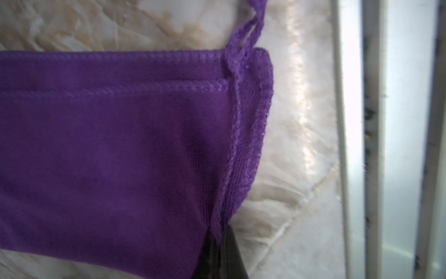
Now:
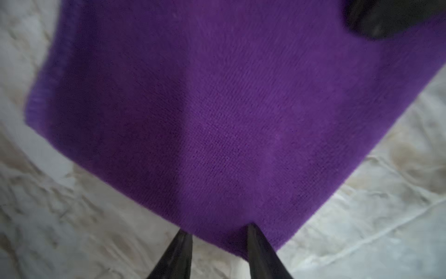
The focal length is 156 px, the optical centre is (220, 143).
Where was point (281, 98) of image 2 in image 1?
[128, 226]
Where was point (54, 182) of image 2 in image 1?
out of view
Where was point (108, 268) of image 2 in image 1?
out of view
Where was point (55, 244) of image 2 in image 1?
out of view
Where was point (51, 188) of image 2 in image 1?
out of view
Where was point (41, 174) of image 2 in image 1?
out of view
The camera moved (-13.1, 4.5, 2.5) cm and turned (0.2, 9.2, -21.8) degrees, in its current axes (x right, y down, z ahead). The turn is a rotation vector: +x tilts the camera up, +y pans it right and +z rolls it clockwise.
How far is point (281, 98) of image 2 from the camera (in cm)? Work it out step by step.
Match in image 1: (128, 226)
Lens distortion: small, but non-square pixels can throw off triangulation
Depth ≈ 7.6 cm
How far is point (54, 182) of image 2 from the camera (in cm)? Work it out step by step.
Match in image 1: out of view, so can't triangulate
Depth ≈ 9.9 cm
